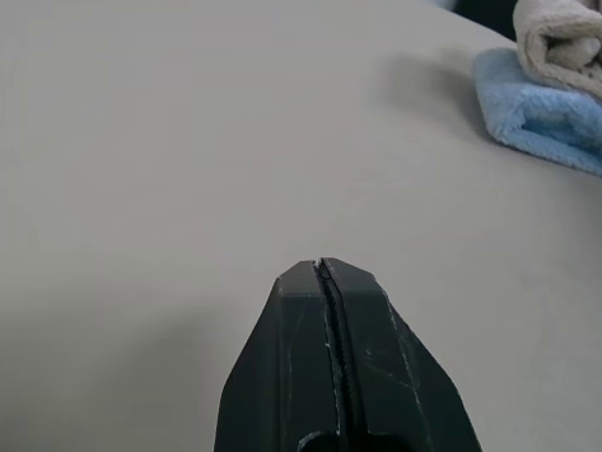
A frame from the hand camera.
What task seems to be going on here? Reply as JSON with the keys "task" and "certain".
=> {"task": "handling or stacking folded towels", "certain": false}
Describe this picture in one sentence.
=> A closed dark gripper points over a plain pale surface, with a rolled or folded beige cloth resting on a folded blue one at the upper right.
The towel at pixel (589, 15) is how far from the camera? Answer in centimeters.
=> 30.0
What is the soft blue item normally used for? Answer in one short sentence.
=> It is normally used for drying or wiping things.
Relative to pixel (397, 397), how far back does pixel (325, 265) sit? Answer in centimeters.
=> 2.8
